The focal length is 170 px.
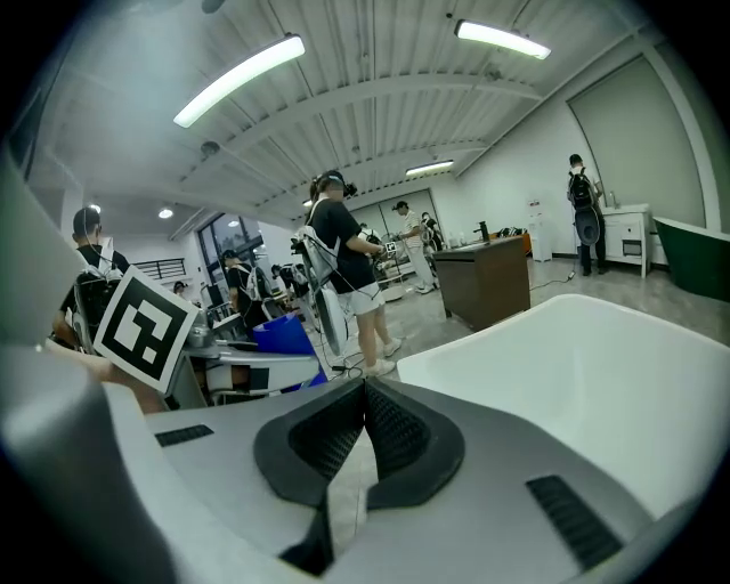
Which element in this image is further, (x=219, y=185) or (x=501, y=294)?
(x=219, y=185)

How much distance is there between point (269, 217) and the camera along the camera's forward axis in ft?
12.059

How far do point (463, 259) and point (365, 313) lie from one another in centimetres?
82.7

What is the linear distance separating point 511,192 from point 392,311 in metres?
3.790

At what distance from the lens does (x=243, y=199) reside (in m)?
2.746

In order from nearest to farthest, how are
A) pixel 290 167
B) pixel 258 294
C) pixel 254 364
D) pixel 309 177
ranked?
pixel 254 364 → pixel 258 294 → pixel 290 167 → pixel 309 177

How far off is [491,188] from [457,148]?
1.360 metres

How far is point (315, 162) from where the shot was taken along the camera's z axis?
2.582 metres

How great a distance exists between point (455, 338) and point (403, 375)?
4.041ft

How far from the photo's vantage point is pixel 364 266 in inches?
43.29

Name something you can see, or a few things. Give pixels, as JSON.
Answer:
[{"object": "tub wall", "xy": [570, 341]}]

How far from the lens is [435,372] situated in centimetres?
40.5

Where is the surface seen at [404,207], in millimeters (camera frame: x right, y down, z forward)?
(666, -1485, 2784)

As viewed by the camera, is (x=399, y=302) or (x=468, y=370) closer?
(x=468, y=370)

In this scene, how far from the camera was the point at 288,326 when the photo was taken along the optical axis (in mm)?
166

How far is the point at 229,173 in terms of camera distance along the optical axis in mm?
1911

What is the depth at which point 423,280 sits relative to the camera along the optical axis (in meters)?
2.923

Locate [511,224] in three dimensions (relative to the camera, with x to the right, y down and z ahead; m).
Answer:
(3.406, -1.601, 3.181)
